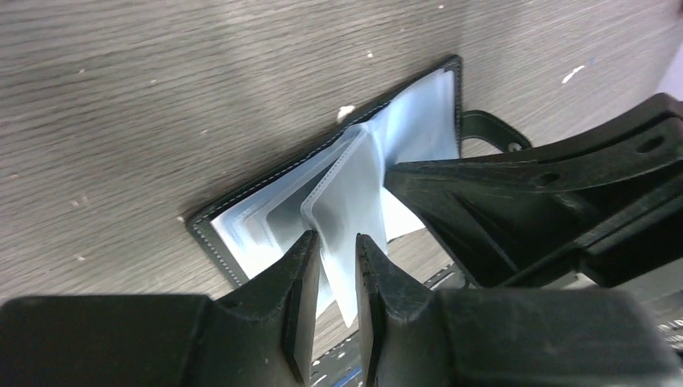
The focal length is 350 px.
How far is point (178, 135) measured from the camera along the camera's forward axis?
0.119 metres

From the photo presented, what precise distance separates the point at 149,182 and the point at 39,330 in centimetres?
10.0

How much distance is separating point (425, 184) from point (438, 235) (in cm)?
2.9

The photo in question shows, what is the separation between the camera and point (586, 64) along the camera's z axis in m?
0.289

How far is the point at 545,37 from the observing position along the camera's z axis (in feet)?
0.751

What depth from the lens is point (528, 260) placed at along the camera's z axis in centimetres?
15.4

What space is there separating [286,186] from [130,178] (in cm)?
6.1

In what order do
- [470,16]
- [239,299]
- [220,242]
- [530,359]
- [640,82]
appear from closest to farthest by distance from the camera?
[530,359]
[239,299]
[220,242]
[470,16]
[640,82]

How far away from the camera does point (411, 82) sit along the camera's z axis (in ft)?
0.572

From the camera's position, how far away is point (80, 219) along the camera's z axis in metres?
0.113

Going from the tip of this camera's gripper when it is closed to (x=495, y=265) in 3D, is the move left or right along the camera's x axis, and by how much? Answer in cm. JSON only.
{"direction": "right", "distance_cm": 7.7}

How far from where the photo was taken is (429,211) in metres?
0.183

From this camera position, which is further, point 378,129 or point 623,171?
point 378,129

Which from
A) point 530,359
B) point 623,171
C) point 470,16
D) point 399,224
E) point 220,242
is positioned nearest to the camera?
point 530,359

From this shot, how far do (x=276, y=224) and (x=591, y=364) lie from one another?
0.140 m

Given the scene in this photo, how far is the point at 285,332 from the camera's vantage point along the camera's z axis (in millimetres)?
61

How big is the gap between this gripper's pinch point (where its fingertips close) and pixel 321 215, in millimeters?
11

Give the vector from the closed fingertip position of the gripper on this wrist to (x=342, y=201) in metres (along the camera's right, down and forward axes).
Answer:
(0.003, -0.015, 0.014)

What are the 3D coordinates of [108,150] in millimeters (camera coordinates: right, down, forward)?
(-73, -14, 108)

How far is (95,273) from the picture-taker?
0.413ft

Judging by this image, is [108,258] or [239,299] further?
[108,258]

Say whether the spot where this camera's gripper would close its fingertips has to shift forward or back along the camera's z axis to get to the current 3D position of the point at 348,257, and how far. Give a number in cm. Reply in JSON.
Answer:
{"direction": "forward", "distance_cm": 2.3}

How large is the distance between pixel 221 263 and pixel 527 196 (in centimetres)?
13.7

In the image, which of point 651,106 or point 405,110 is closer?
point 651,106

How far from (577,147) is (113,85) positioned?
6.67 inches

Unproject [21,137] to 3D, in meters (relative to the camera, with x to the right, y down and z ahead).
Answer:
(-0.087, -0.016, 0.094)

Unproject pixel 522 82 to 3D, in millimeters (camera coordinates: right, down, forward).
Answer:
(125, -78, 240)
